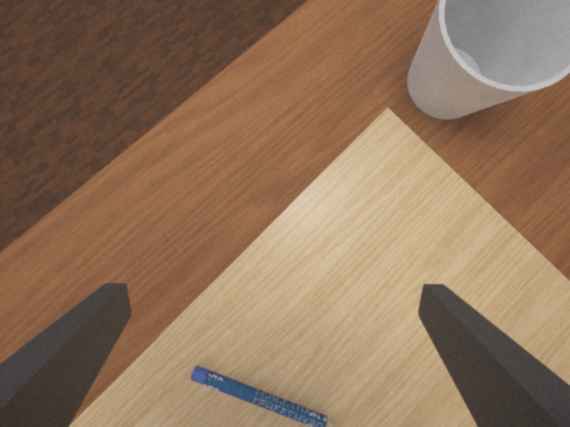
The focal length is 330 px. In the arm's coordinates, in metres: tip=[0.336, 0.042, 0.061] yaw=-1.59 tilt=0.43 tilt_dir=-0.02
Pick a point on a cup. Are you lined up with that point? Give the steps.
Cup: at (492, 51)
Where the gripper would land: (276, 268)
Error right in the picture ≈ 0.157 m
Error up in the picture ≈ 0.162 m
Picture right, in the arm's axes = (cos(yaw), sin(yaw)) = (cos(-1.59), sin(-1.59)) = (-0.019, -1.000)
Picture up, in the arm's axes = (-sin(yaw), cos(yaw)) = (1.000, -0.019)
Move = error right × picture right + error up × picture up = 0.157 × (-0.019, -1.000) + 0.162 × (1.000, -0.019) = (0.159, -0.160) m
Goal = tip + move = (0.336, 0.042) + (0.159, -0.160) = (0.495, -0.118) m
Distance to move = √(0.159² + (-0.160)²) = 0.226 m
Lined up (within 0.02 m)? 0.226 ≥ 0.02, so no
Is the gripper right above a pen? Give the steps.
Pen: at (260, 398)
Where the gripper would land: (276, 268)
Error right in the picture ≈ -0.010 m
Error up in the picture ≈ -0.088 m
Picture right, in the arm's axes = (cos(yaw), sin(yaw)) = (cos(-1.59), sin(-1.59)) = (-0.019, -1.000)
Picture up, in the arm's axes = (-sin(yaw), cos(yaw)) = (1.000, -0.019)
Move = error right × picture right + error up × picture up = -0.010 × (-0.019, -1.000) + (-0.088) × (1.000, -0.019) = (-0.088, 0.012) m
Goal = tip + move = (0.336, 0.042) + (-0.088, 0.012) = (0.248, 0.054) m
Distance to move = √((-0.088)² + 0.012²) = 0.089 m
Lined up (within 0.02 m)? 0.089 ≥ 0.02, so no
